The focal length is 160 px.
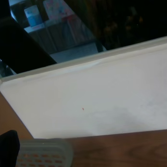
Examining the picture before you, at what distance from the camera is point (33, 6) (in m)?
0.550

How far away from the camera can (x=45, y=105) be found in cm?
71.1

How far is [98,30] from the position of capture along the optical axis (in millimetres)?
542

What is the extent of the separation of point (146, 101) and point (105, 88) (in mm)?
168

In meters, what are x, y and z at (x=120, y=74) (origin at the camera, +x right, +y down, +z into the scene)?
(0.133, -0.033, 0.558)

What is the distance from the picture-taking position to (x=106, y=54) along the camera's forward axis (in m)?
0.554

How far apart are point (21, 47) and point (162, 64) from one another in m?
0.532

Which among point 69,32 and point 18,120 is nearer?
point 69,32

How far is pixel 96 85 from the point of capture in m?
0.602

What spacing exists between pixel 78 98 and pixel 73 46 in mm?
209

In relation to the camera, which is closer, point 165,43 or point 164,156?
point 165,43

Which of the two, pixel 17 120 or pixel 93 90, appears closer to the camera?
pixel 93 90

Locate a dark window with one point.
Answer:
(140, 17)

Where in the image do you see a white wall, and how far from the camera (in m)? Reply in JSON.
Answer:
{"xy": [131, 94], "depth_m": 0.588}

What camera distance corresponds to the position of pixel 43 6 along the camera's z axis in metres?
0.541

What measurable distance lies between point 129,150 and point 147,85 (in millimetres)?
274

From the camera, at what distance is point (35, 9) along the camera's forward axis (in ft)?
1.814

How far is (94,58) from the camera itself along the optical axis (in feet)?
1.860

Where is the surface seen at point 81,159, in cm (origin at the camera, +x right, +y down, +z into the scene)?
(-0.7, 32.2, 66.0)
